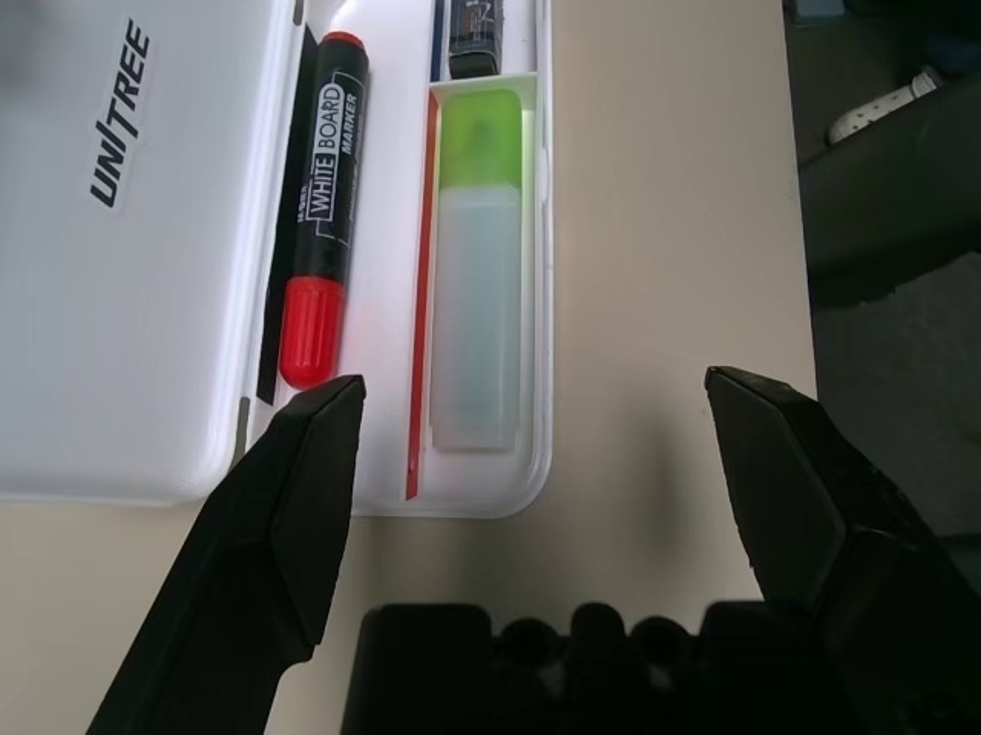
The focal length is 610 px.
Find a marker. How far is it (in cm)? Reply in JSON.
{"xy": [314, 290], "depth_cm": 18.1}
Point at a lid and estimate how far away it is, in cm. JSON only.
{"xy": [141, 106], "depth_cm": 16.2}
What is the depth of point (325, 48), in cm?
20.5
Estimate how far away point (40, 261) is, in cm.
13.6
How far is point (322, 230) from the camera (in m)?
0.18
